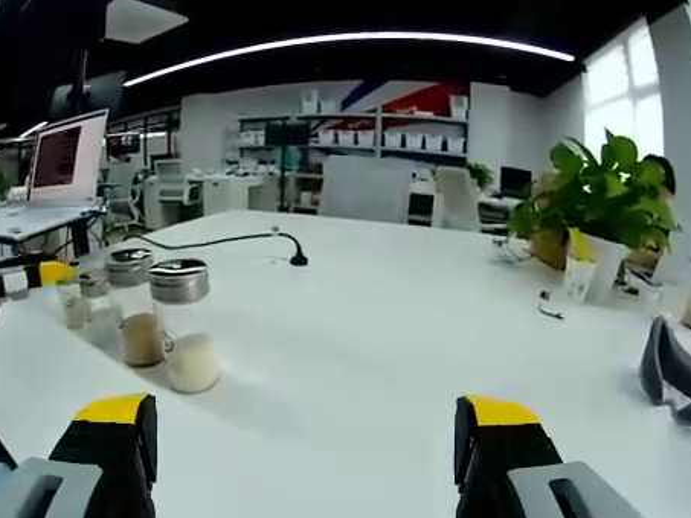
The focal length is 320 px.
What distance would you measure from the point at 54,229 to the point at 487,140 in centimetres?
526.7

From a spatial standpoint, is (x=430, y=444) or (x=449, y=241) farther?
(x=449, y=241)

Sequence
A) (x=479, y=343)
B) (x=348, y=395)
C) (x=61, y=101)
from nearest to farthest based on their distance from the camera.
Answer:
1. (x=348, y=395)
2. (x=479, y=343)
3. (x=61, y=101)

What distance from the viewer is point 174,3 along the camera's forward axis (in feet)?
6.507

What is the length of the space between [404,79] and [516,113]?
191.5 centimetres

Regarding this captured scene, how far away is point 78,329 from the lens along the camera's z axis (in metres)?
0.324

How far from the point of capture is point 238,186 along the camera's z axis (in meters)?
3.539

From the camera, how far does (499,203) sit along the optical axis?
269.9 centimetres

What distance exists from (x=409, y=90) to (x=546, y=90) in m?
2.324

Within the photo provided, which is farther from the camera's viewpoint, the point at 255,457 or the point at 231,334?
the point at 231,334

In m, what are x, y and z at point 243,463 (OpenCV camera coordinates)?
(-0.073, 0.158, 0.200)

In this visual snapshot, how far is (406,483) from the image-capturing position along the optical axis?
0.641 ft

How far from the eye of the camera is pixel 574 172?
0.574m

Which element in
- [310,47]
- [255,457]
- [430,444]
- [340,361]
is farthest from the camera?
[310,47]

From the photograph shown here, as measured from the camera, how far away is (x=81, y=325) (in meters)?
0.332

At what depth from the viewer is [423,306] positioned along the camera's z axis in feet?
1.652

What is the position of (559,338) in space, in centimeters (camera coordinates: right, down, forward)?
(33.2, 12.2, 40.5)

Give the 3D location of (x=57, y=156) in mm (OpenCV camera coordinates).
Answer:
(-758, -279, 567)

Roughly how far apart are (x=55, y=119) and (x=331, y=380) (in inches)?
84.27

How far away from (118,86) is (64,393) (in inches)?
80.58

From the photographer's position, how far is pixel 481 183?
9.940ft

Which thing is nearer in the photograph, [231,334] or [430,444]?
[430,444]

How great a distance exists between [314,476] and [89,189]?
30.00 inches
